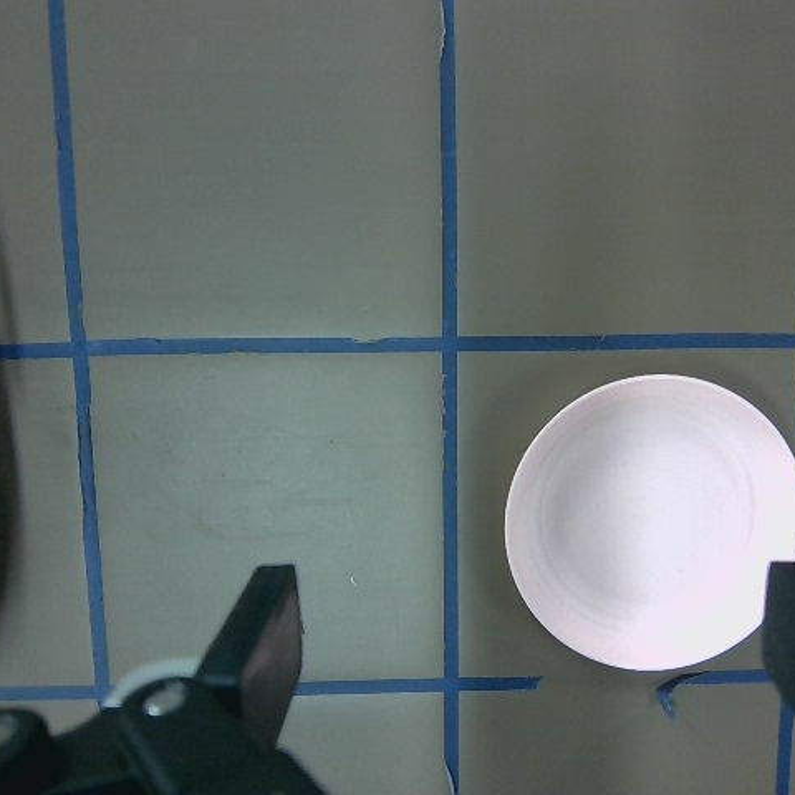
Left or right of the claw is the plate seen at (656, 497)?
right
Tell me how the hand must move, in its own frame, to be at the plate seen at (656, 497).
10.4 cm right, 10.5 cm down, 35.3 cm forward
